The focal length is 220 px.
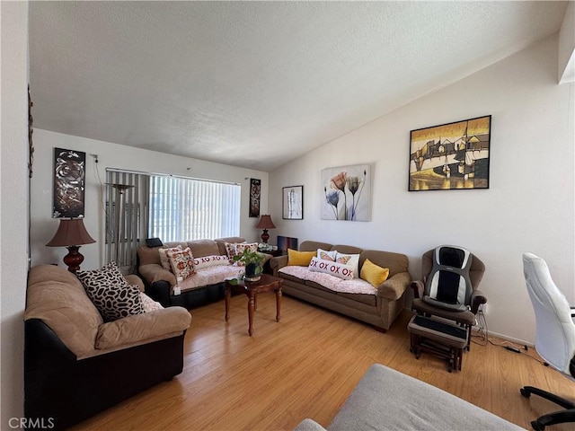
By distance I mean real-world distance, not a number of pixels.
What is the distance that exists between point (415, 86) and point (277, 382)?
3.56m

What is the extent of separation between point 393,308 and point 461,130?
2.33 meters

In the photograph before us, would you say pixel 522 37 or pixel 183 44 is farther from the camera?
pixel 522 37

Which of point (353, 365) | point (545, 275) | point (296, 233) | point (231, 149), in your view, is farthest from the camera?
point (296, 233)

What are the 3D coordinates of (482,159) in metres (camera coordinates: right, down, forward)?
(2.28, -0.66, 2.60)

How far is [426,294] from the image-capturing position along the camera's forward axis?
104 inches

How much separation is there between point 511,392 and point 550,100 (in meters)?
2.78

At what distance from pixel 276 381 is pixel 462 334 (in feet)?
5.57

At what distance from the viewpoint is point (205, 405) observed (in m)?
1.57

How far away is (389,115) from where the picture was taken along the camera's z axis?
11.0 ft

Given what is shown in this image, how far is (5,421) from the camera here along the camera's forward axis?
1100mm

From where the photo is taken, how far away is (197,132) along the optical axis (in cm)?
310

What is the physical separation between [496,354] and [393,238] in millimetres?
1602

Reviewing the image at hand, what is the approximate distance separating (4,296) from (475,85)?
14.6 feet

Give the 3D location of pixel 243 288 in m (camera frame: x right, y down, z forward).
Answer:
(-0.51, 0.84, 2.56)

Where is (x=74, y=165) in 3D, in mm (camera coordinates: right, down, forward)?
(-2653, -620, 2758)

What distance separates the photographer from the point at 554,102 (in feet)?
7.34

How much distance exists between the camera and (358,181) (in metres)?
3.65

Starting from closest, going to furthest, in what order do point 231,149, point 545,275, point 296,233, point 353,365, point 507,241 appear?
1. point 545,275
2. point 353,365
3. point 507,241
4. point 231,149
5. point 296,233

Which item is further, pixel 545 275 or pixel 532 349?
pixel 532 349

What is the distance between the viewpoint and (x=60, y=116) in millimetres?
2363

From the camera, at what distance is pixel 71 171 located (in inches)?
108

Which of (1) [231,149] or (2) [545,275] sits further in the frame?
(1) [231,149]
